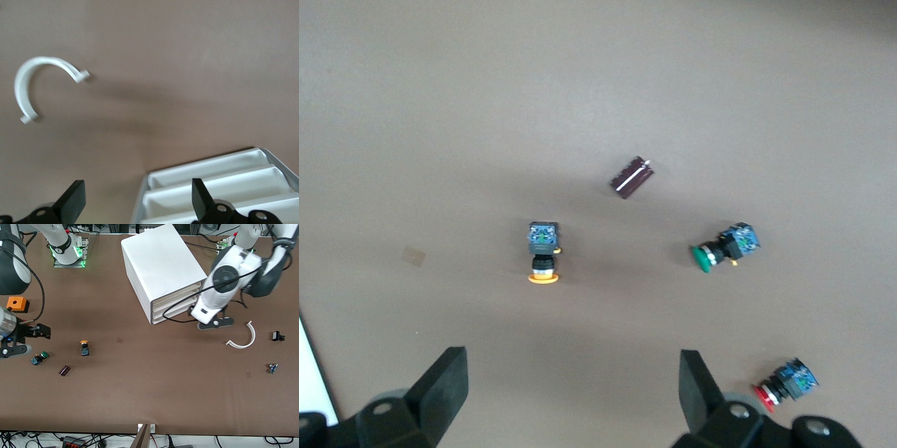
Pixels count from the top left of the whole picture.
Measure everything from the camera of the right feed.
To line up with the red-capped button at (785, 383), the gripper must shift right.
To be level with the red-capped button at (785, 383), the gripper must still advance 0.30 m.
